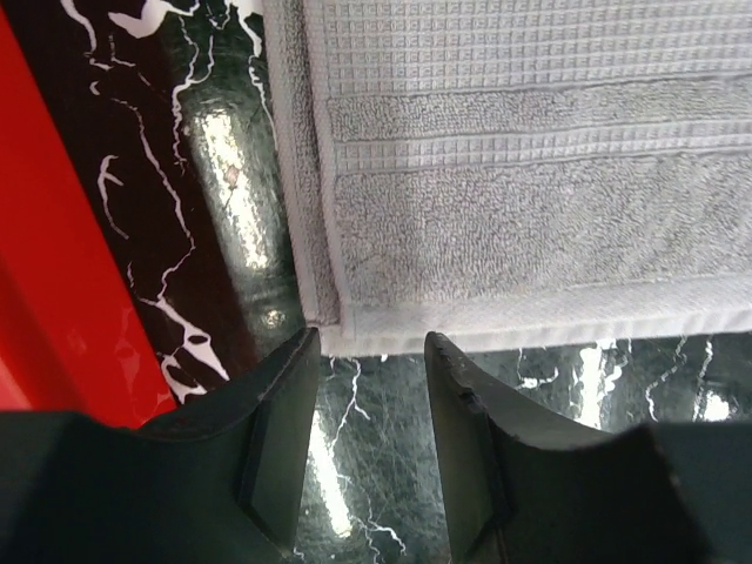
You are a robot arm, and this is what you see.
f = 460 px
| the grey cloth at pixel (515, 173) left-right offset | 5 cm to the right |
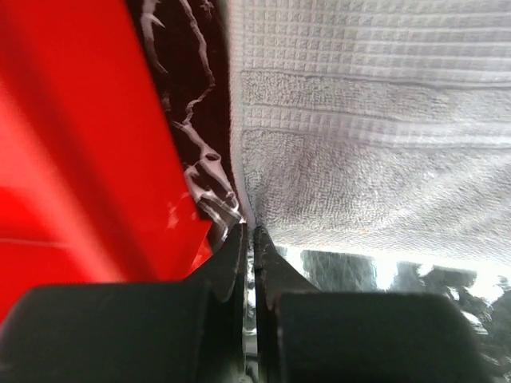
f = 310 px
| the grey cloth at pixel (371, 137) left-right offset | 5 cm to the right |
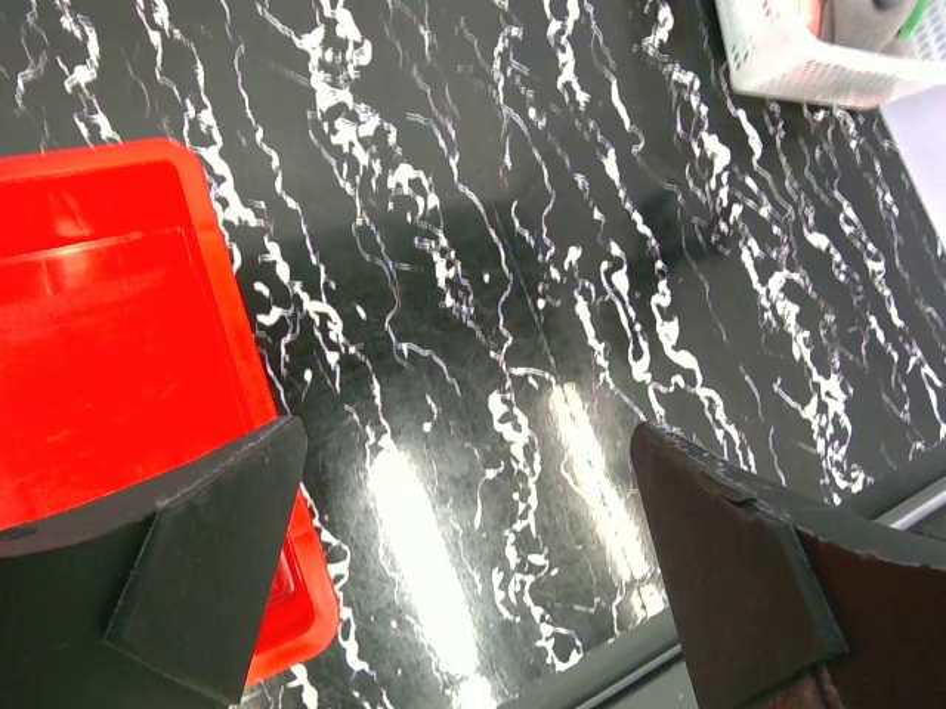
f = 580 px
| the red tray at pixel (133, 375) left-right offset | 21 cm to the left |
